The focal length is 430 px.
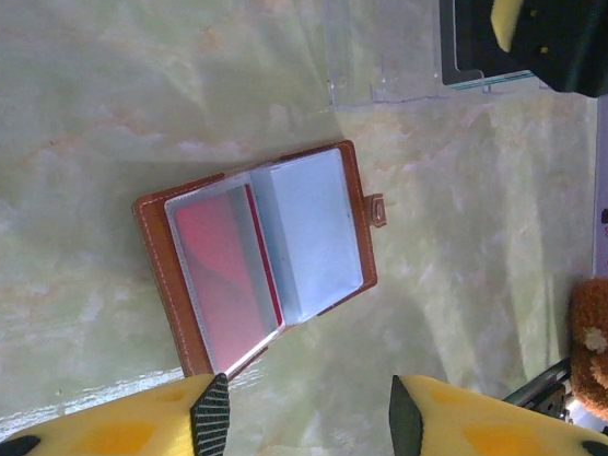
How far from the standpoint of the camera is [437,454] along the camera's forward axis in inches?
2.71

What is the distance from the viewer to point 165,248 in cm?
19.0

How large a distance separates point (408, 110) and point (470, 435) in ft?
0.967

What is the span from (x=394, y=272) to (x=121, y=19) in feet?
0.789

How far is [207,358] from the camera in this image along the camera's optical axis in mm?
206

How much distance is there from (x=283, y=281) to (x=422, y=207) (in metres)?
0.151

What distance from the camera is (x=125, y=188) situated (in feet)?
0.671

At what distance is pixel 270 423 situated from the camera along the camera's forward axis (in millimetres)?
265

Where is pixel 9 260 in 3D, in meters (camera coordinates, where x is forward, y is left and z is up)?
(0.177, 0.123, -0.014)

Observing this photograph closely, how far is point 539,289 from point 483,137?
208 millimetres

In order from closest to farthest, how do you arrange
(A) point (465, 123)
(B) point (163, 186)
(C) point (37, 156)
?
(C) point (37, 156) < (B) point (163, 186) < (A) point (465, 123)

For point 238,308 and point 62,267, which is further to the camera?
point 238,308

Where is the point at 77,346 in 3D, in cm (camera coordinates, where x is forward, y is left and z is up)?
(19.5, 10.4, -5.4)

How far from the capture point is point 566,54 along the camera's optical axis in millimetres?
188

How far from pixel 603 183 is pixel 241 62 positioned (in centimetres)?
65.5

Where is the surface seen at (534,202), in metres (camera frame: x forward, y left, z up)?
(0.468, -0.252, 0.027)

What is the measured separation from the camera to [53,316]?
7.41 inches

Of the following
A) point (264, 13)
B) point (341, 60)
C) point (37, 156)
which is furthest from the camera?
point (341, 60)

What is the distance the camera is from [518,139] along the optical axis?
0.439m

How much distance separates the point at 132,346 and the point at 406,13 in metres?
0.293

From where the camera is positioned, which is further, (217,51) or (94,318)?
(217,51)

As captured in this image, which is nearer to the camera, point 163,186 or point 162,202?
point 162,202

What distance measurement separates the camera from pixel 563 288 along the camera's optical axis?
53.2 centimetres
